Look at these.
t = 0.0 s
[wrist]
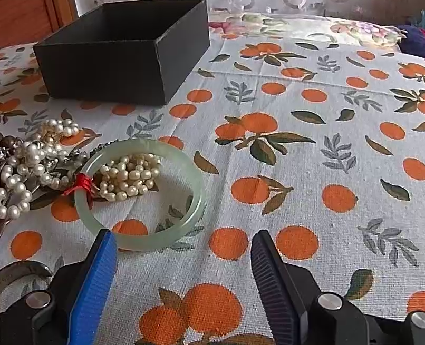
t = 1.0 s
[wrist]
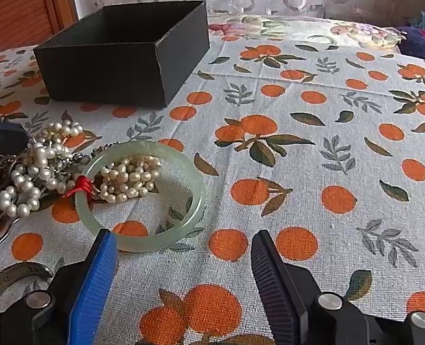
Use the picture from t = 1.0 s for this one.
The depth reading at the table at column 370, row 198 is 6.9 in.
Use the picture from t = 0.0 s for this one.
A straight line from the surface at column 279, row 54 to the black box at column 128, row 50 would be 6.5 in long.
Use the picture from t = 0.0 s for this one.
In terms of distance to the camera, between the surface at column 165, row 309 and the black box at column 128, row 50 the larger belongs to the black box at column 128, row 50.
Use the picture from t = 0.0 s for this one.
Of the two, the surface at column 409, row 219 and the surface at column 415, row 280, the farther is the surface at column 409, row 219.
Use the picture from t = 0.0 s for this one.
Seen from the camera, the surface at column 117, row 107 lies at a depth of 10.2 in.
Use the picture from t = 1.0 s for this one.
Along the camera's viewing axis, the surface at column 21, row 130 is 6.7 in out.
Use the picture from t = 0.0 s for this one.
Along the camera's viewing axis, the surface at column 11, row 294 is 5.3 in out.
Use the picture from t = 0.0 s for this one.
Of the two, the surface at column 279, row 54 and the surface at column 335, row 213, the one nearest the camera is the surface at column 335, row 213.
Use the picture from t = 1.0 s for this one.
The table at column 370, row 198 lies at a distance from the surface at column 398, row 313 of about 2.9 in.
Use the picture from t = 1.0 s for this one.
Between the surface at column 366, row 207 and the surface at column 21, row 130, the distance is 8.2 in.
